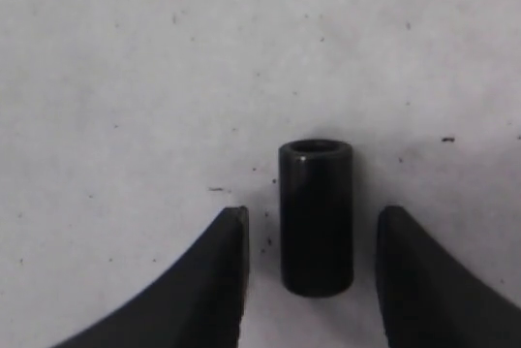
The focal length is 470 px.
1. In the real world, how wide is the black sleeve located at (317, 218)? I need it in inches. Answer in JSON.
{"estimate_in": 0.7}
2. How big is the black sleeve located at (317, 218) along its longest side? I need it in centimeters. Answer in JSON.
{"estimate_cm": 3.7}
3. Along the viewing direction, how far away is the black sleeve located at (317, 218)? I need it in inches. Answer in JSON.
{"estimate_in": 4.2}
